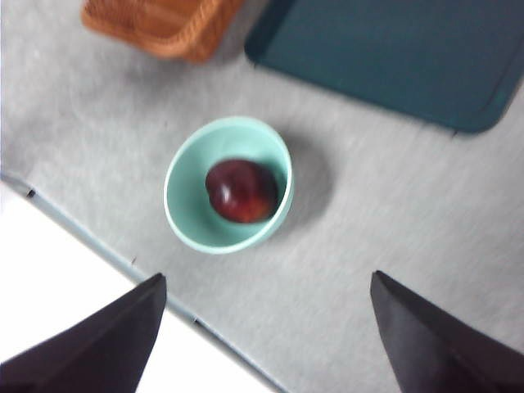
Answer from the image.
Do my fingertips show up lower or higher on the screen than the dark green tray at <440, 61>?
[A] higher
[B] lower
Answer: [B] lower
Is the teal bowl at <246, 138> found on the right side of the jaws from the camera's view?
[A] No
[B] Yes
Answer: [A] No
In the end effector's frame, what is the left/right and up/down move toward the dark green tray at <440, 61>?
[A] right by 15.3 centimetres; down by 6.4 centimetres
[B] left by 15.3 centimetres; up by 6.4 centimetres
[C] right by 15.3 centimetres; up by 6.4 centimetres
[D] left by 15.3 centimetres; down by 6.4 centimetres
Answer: [C] right by 15.3 centimetres; up by 6.4 centimetres
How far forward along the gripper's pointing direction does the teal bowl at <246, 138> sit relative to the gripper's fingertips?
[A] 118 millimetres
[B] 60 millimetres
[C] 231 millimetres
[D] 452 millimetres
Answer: [C] 231 millimetres
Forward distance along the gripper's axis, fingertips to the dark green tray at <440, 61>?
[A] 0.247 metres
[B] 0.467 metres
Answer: [A] 0.247 metres
